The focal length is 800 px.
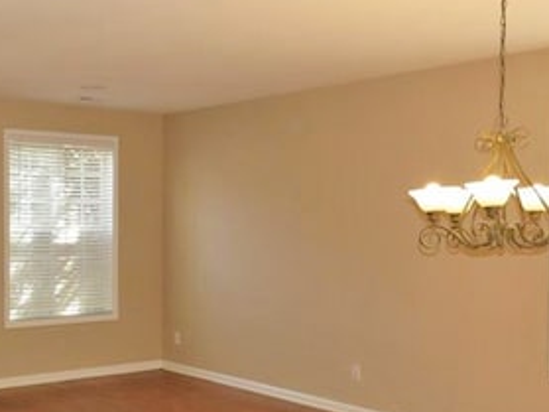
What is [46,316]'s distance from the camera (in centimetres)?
744

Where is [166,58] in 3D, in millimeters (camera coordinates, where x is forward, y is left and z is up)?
(5491, 752, 1017)

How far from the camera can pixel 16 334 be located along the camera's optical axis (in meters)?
7.19

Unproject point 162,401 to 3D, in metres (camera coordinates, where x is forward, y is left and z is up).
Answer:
(6.82, 0.98, -1.70)

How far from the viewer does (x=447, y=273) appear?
5981 millimetres

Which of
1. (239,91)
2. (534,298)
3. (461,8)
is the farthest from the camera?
(239,91)

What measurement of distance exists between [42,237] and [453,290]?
382 cm

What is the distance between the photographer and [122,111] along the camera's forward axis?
26.4 feet

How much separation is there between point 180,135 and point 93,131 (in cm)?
92

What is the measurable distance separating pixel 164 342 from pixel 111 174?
1.87m

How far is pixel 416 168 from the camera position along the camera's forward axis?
20.3 ft

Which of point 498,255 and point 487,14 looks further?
point 498,255

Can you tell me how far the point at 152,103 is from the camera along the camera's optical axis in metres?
7.60

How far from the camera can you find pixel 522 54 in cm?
560

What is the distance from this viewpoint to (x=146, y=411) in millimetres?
6435

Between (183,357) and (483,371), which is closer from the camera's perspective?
(483,371)

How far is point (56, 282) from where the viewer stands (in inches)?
297

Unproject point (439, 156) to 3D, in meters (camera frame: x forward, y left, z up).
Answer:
(6.03, -1.16, 0.35)

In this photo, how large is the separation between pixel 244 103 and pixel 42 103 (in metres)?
1.92

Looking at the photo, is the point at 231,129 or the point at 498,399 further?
the point at 231,129

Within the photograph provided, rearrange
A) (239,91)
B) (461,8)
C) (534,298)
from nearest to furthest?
(461,8) < (534,298) < (239,91)

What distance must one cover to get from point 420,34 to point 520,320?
6.61 ft

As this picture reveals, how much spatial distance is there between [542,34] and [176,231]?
4.30m
